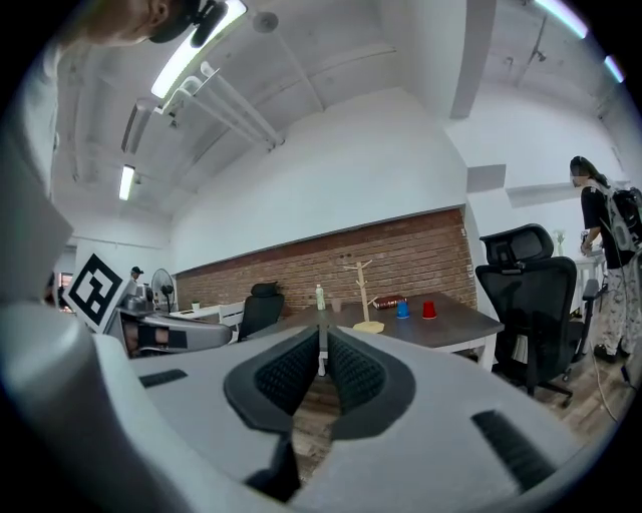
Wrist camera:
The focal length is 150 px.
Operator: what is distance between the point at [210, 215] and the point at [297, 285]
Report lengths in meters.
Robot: 2.07
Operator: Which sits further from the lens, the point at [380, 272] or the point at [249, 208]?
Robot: point at [249, 208]
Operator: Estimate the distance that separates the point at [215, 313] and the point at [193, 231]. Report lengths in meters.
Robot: 2.13
